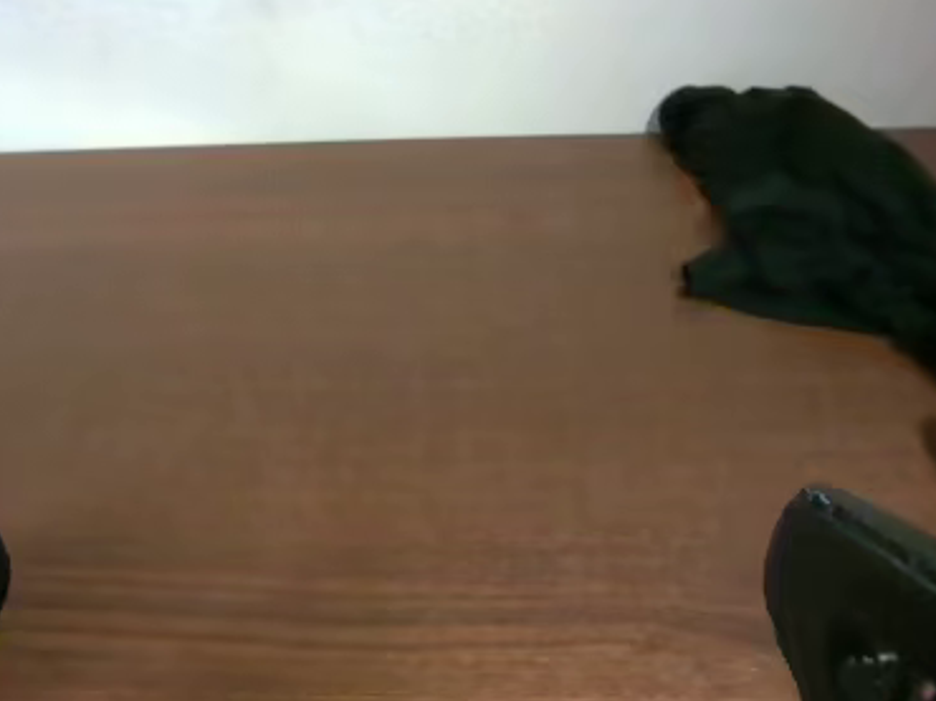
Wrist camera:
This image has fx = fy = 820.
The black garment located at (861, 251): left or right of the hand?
right
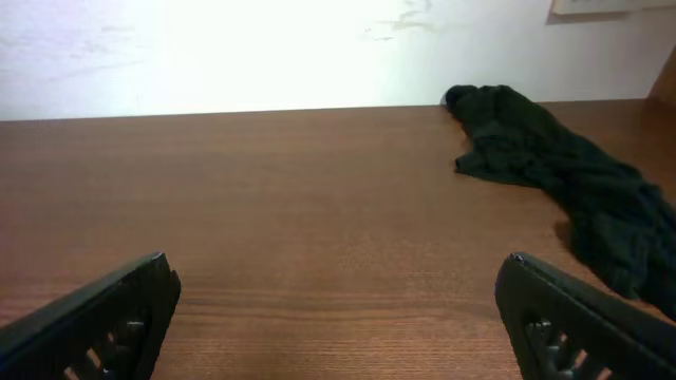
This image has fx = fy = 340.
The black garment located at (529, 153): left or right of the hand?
right
